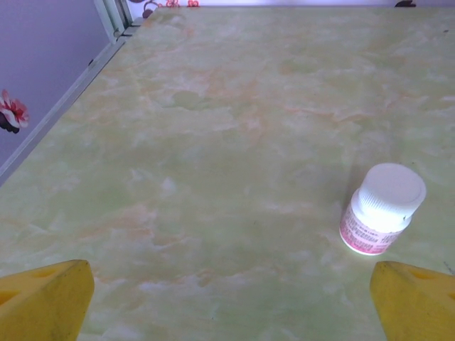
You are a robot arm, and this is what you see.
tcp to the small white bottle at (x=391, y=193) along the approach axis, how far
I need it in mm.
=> 37 mm.
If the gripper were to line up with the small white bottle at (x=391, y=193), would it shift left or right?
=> Right.
